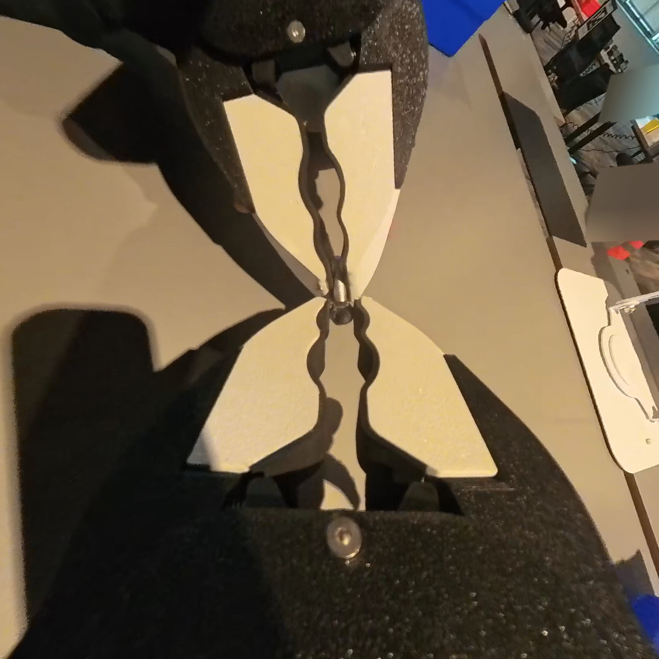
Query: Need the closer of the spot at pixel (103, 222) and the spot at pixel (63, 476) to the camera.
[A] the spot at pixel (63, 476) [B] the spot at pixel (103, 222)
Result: A
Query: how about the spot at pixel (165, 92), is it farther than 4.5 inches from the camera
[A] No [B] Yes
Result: B
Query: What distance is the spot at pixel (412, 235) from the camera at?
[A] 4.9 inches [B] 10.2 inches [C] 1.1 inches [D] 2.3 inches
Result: B
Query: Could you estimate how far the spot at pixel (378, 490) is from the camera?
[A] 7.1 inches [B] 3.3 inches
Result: A
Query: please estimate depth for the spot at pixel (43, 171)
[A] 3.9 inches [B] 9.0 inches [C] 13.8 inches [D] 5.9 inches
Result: D
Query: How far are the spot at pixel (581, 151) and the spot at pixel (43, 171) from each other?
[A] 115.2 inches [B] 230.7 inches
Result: B
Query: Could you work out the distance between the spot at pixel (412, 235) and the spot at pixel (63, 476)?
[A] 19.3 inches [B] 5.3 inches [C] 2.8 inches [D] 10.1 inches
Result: D
